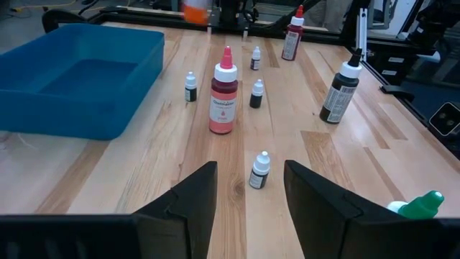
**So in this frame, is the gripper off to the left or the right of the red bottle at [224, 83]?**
right

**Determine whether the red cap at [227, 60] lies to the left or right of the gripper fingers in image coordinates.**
left

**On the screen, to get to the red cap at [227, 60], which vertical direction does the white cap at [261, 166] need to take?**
up

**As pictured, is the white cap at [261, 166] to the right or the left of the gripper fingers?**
right

